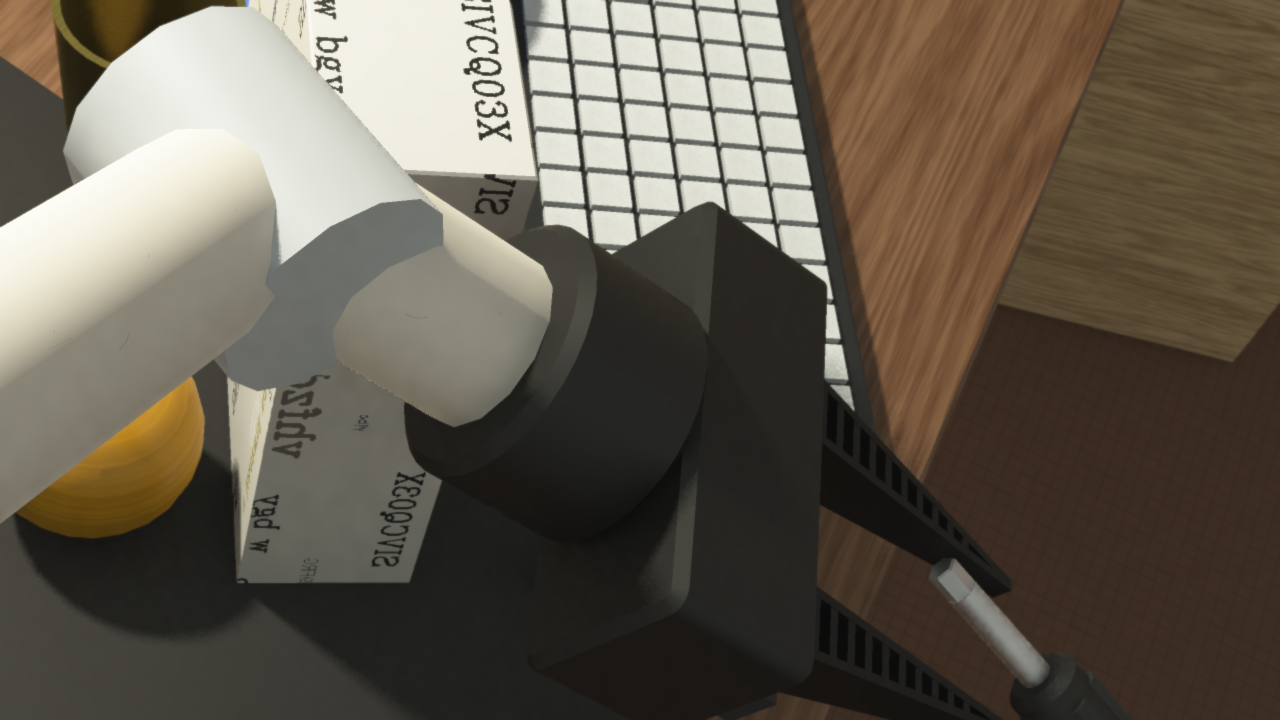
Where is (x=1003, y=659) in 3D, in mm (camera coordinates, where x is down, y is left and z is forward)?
(87, -105, 645)

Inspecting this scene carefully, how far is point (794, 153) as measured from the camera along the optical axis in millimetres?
901

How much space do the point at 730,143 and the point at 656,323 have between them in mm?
375

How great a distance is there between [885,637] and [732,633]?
0.277ft

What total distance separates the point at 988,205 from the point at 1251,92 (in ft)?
2.962

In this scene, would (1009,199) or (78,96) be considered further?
(1009,199)

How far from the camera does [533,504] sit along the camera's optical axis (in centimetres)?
52.7

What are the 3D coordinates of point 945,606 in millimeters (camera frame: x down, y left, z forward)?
(198, -245, 1785)

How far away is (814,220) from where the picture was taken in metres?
0.878

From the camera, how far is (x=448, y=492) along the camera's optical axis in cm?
78.2

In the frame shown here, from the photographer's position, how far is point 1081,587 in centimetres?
183.0

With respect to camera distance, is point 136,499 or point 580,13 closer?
point 136,499

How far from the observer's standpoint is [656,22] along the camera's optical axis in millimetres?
926

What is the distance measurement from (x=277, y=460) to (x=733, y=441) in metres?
0.195

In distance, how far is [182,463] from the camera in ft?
2.334

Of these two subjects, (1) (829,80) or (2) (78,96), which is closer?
(2) (78,96)

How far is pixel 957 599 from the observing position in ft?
2.086

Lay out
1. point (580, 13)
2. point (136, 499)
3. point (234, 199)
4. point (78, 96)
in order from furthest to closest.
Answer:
point (580, 13) → point (78, 96) → point (136, 499) → point (234, 199)

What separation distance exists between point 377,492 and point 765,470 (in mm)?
196

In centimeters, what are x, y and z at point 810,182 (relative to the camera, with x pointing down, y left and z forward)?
(-7.1, -6.9, 89.4)

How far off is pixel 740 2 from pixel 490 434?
0.467 metres

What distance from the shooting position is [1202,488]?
6.315 feet

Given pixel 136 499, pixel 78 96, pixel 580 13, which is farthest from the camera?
pixel 580 13
